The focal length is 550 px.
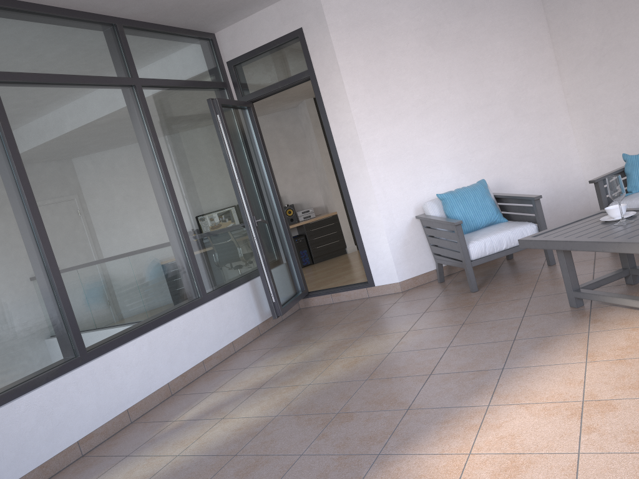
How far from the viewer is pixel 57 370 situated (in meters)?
3.38

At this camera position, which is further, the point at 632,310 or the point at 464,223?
the point at 464,223

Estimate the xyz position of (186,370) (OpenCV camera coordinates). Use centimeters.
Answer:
(-101, 100, 424)

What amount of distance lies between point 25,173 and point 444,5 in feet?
13.0

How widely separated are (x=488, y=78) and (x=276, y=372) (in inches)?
139

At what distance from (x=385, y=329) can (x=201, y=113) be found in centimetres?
261

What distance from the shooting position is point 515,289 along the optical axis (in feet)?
13.8

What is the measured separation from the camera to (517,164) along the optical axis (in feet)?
18.1

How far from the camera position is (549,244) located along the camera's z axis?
11.0ft

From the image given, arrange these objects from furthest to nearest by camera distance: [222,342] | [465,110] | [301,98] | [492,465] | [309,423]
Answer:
[301,98] > [465,110] > [222,342] > [309,423] > [492,465]

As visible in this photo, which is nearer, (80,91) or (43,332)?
(43,332)

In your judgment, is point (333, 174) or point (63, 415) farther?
point (333, 174)

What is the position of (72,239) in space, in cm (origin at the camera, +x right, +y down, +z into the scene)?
(-164, 0, 368)

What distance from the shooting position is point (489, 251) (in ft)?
14.7

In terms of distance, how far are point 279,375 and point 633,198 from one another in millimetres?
3035

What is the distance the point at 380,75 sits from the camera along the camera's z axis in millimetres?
5090

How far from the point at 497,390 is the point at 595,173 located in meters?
3.76

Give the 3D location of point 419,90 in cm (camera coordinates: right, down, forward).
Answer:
(94, -140, 520)

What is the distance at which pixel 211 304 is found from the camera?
4616mm

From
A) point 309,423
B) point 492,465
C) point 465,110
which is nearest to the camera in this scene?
point 492,465

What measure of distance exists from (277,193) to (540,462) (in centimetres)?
394

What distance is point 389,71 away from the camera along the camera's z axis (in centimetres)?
511

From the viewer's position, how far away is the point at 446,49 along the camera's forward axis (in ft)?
17.3
